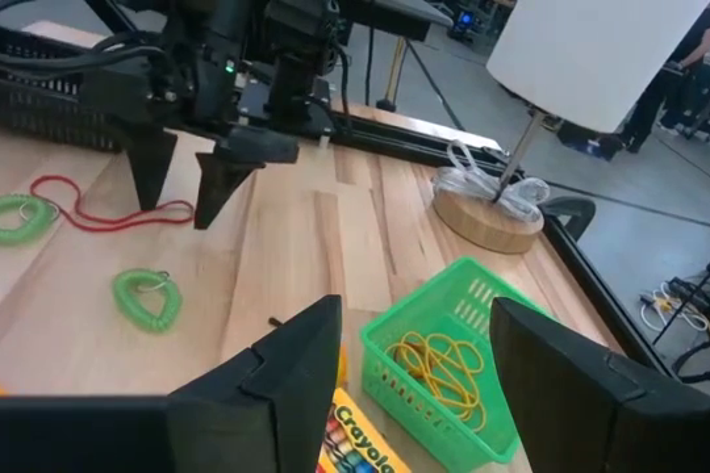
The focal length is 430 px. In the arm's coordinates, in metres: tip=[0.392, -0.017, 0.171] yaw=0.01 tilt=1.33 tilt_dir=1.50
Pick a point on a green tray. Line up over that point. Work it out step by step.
Green tray: at (460, 309)
Spot straight below the gripper: below the image
Error right in the image: about 0.113 m
Error up in the image: about 0.200 m
Image right, in the arm's axes = (cos(yaw), sin(yaw)) = (cos(0.01), sin(0.01)) = (1.000, 0.010)
Image up, in the arm's axes = (-sin(yaw), cos(yaw)) = (-0.010, 1.000)
Move = error right * image right + error up * image up = 0.113 * (1.000, 0.010) + 0.200 * (-0.010, 1.000) = (0.111, 0.201) m
New position = tip + move = (0.392, -0.017) + (0.111, 0.201) = (0.503, 0.184) m
Length of the move = sqrt(0.111^2 + 0.201^2) = 0.230 m
Lined up before the move (within 0.02 m)? 0.230 >= 0.02, so no
